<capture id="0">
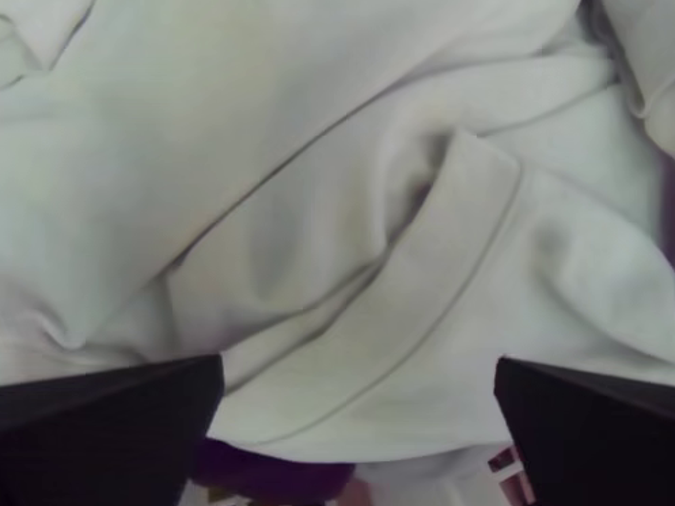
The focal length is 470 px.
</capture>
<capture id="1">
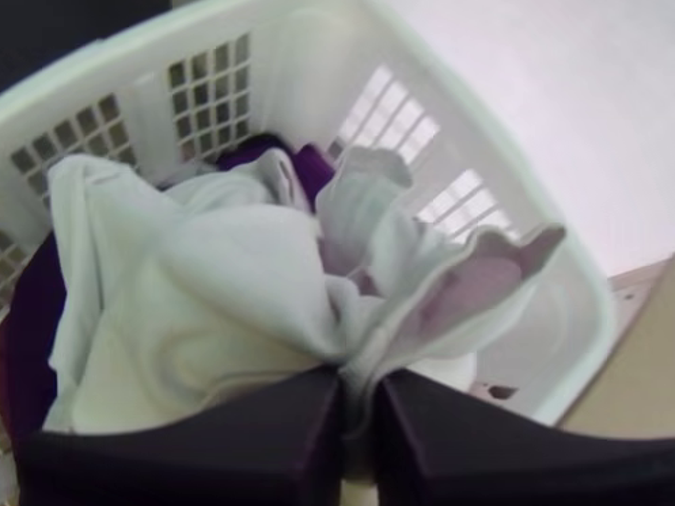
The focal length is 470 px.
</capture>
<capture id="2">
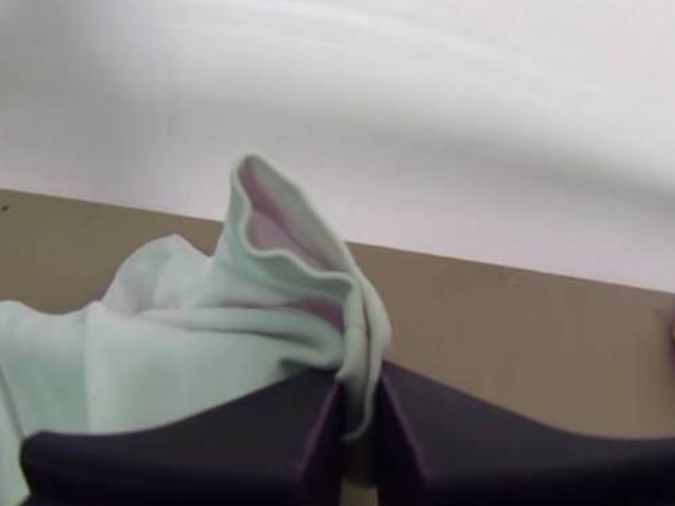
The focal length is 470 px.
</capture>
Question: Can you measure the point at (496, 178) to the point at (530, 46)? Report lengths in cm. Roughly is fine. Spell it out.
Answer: eighteen centimetres

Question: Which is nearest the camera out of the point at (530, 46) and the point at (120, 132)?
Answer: the point at (530, 46)

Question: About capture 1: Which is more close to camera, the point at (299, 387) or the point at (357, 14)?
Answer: the point at (299, 387)

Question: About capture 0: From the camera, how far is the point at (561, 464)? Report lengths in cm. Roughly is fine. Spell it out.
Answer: eight centimetres

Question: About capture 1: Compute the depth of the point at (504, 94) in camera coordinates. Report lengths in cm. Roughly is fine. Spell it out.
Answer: forty-five centimetres

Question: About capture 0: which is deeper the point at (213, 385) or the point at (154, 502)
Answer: the point at (213, 385)

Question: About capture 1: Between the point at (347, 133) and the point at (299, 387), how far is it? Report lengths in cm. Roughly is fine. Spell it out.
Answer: forty-two centimetres

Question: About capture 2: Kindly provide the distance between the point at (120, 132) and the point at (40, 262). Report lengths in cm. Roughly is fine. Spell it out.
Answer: sixteen centimetres

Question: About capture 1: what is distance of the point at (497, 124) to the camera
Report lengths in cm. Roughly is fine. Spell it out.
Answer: thirty-five centimetres

